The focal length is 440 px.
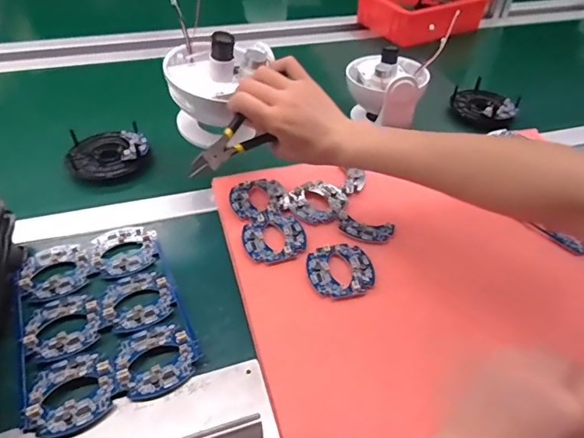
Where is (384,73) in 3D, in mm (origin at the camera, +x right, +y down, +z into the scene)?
(124, -194, 580)

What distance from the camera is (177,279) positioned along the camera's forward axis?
0.450 meters

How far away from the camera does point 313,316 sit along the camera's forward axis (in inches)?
15.97

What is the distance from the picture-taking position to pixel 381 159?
421 mm

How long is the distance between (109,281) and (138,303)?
43 millimetres

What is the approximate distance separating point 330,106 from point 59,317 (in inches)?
12.93

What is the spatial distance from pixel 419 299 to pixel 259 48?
326 mm

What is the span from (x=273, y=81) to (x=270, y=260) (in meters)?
0.179

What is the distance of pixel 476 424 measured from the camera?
286 millimetres

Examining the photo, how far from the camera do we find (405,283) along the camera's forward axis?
435mm

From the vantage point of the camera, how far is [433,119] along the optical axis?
67.4cm

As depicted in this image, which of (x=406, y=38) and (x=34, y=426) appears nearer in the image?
(x=34, y=426)

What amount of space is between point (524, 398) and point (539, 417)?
0.013m

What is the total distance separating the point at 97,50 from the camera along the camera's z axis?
904 millimetres

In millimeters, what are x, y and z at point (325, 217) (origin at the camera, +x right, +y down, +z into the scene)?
(38, -2, 494)

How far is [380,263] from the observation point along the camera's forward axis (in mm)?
449

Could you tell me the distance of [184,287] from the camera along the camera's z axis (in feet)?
1.458

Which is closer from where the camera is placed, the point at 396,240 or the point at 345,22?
the point at 396,240

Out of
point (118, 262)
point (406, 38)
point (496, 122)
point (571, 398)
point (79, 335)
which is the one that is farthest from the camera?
point (406, 38)

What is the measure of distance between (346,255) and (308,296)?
0.064m

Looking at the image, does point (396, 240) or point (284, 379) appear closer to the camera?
point (284, 379)

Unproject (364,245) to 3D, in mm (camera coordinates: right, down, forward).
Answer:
(78, 28, 464)

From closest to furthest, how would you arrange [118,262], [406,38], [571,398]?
[571,398] → [118,262] → [406,38]
